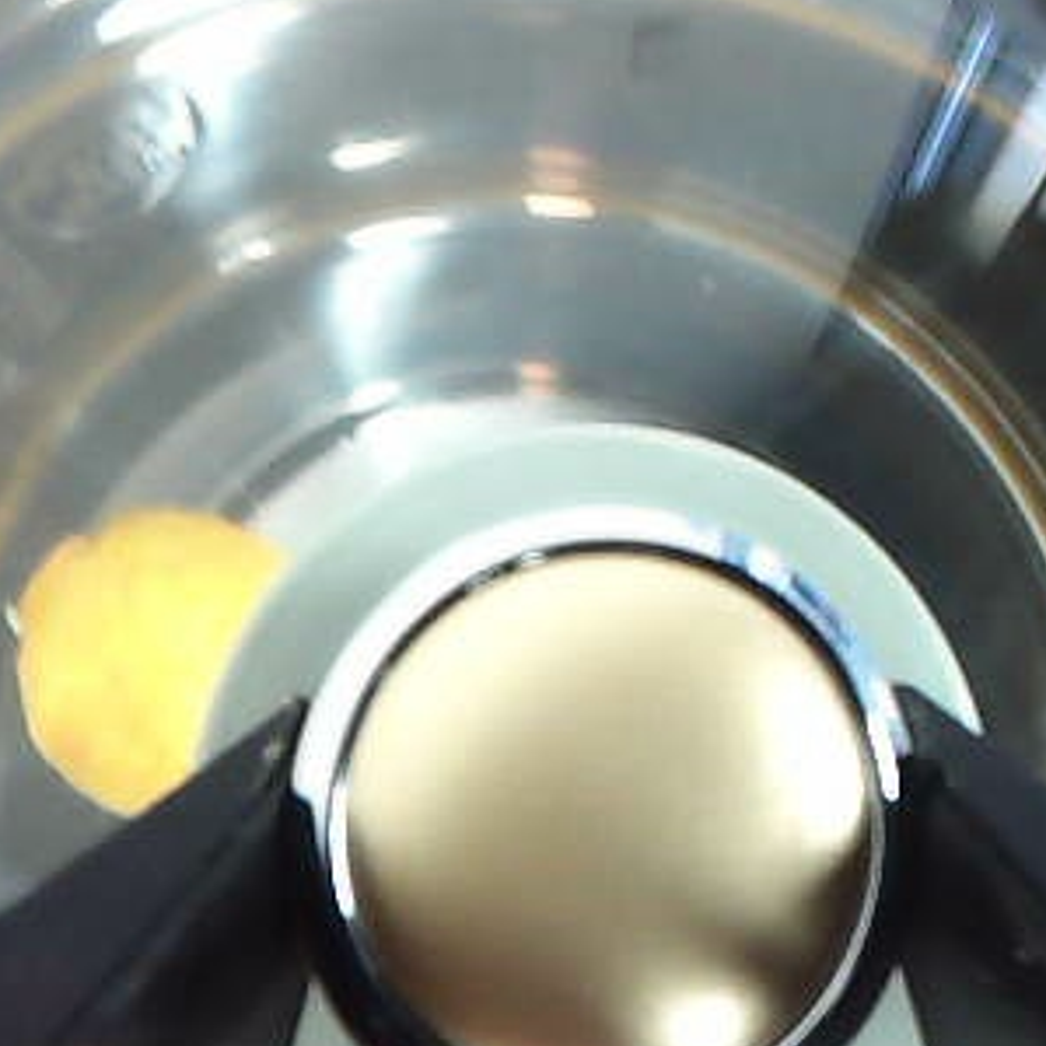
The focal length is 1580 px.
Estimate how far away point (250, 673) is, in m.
0.12
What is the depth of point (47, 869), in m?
0.24
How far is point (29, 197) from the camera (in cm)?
18.4
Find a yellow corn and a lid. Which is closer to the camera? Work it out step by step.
Yellow corn: at (141, 652), depth ~ 23.0 cm
Lid: at (613, 40), depth ~ 19.4 cm
Compare the depths: 19.4 < 23.0
Answer: lid
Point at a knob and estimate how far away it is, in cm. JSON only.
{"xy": [596, 827], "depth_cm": 10.5}
